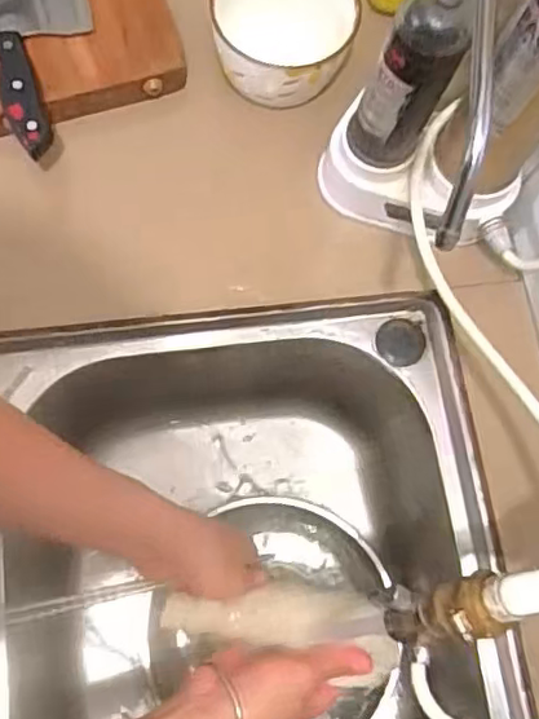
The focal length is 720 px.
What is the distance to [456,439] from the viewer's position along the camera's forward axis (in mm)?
562

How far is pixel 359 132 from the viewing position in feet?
1.642

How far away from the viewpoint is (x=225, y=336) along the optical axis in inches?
22.20

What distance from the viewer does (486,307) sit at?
580 mm

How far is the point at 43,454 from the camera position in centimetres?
40.9

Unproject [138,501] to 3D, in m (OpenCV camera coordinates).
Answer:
(-0.083, 0.088, 0.454)

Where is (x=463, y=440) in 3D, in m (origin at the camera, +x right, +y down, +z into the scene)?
(0.147, 0.061, 0.559)

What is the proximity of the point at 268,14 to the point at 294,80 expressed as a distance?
0.062 m

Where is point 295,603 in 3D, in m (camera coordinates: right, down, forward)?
(0.018, 0.177, 0.534)

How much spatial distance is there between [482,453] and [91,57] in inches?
17.21

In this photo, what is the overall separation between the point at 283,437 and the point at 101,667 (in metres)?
0.274

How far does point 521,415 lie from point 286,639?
0.235 metres

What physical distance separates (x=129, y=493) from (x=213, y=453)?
0.260 metres

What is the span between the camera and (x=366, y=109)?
0.484 m

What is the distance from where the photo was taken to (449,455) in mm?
555

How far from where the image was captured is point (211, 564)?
19.36 inches

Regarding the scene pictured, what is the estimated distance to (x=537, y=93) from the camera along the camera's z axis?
1.364 feet
